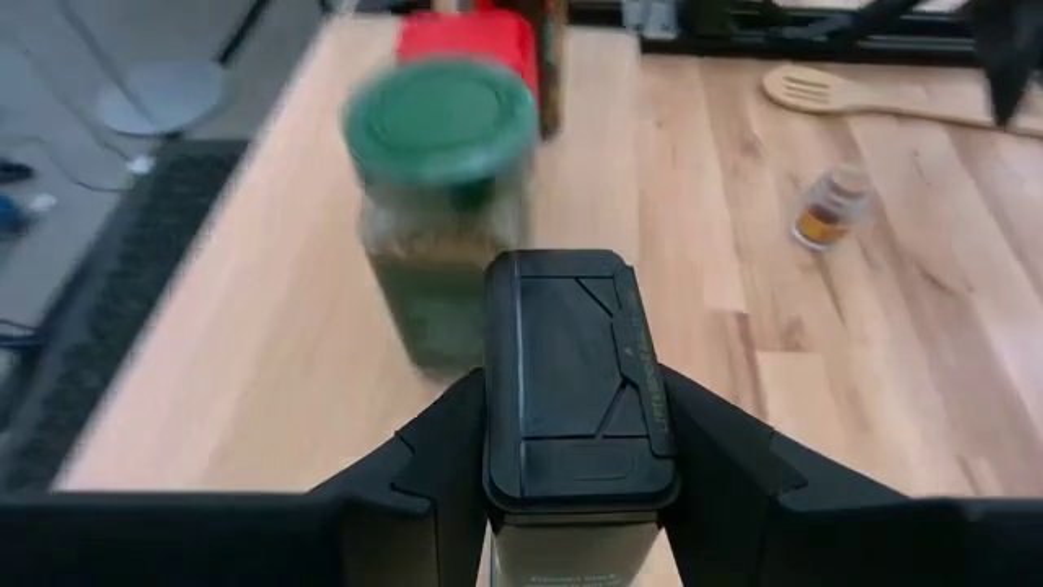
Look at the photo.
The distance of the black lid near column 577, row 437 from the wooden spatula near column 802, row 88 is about 57.1 centimetres.
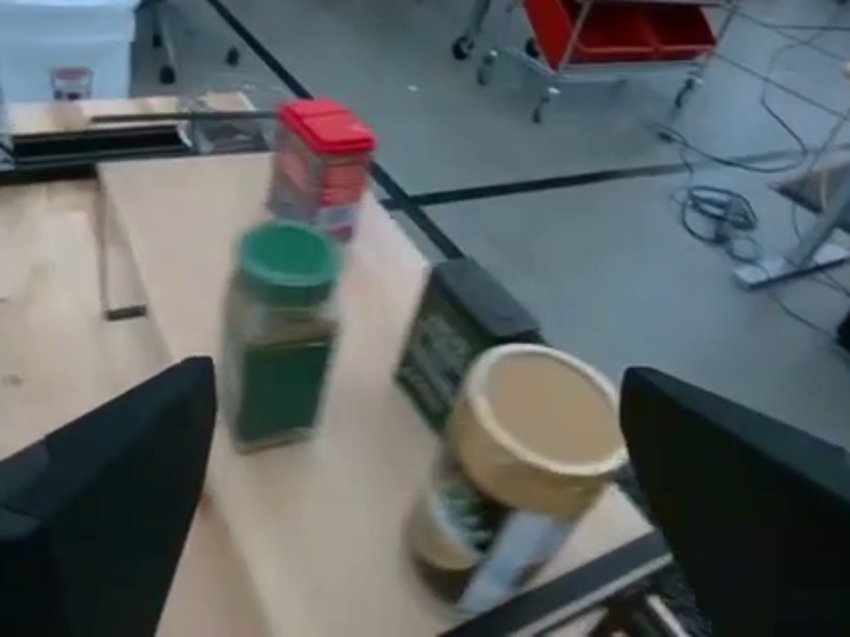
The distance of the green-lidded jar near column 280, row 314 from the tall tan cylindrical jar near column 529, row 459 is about 11.1 centimetres.
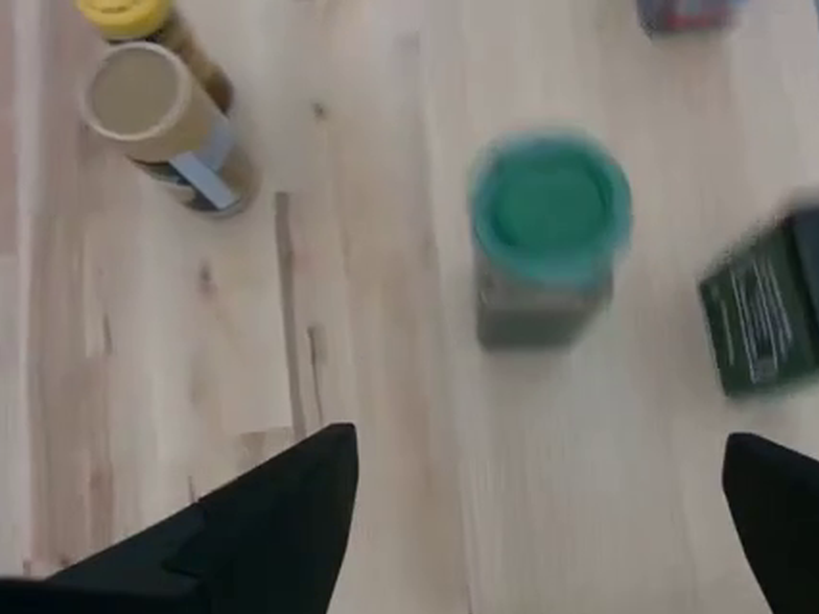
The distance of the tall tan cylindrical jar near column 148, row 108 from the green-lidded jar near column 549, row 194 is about 26.9 centimetres.
